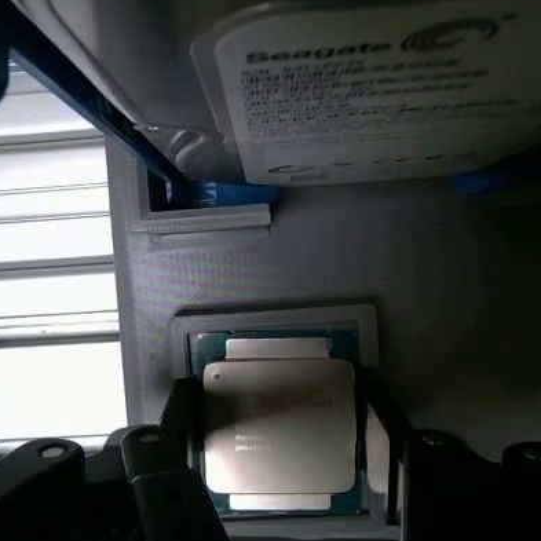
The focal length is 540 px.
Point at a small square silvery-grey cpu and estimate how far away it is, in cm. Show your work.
Location: (280, 415)
Edge pixels: (205, 428), (355, 425)
Apparent span = sqrt((355 - 205)^2 + (428 - 425)^2) = 150 px
True span: about 4.0 cm
Distance from the camera = focal length * true span / apparent span = 540 * 4.0 / 150 = 14.4 cm
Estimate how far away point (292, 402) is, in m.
0.14
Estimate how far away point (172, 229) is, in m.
0.14
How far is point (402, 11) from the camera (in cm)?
4.2
